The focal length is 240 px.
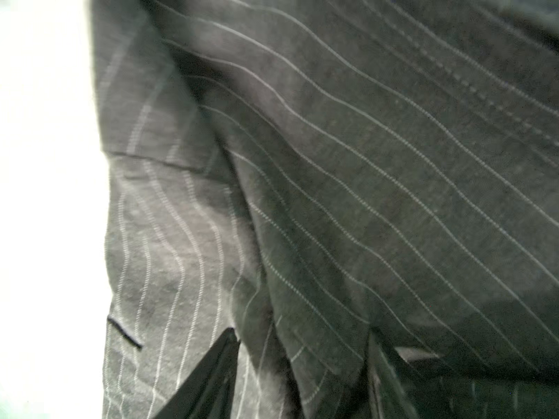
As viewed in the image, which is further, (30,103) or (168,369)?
(30,103)

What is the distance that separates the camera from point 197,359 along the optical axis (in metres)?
0.121

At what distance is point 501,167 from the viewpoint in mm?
74

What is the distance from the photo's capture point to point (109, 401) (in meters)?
0.164

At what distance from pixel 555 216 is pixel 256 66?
0.376 feet

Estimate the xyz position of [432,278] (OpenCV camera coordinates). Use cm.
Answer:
(6.2, 2.6, 9.0)

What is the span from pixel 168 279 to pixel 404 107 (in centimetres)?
13.3

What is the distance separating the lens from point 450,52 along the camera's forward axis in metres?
0.073

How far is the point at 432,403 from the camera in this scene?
2.34 inches

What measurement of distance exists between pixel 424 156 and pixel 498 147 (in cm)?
2.3

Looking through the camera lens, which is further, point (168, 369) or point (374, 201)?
point (168, 369)

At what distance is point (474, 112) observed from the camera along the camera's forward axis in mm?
74

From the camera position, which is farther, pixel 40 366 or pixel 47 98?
pixel 40 366

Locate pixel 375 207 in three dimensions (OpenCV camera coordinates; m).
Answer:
(0.040, -0.001, 0.094)

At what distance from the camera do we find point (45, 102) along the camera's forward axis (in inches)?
6.28

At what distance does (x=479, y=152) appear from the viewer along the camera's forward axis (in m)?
0.075

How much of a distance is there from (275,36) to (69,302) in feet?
0.704

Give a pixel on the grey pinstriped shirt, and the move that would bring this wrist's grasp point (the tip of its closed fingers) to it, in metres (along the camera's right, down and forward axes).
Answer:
(354, 182), offset (0.024, -0.060, -0.001)
